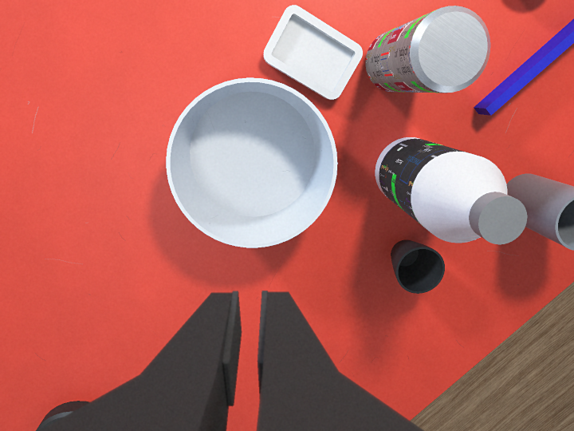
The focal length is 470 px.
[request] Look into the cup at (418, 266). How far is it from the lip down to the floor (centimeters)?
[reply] 4.4 cm.
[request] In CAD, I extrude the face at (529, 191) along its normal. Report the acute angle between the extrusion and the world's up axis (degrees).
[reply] 90 degrees.
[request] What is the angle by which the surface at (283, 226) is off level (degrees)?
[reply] 83 degrees.
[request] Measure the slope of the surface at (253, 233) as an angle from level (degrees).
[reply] 83 degrees.
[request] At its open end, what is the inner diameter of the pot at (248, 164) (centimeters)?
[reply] 13.0 cm.
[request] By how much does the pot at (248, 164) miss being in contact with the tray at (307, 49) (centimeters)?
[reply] 1.6 cm.
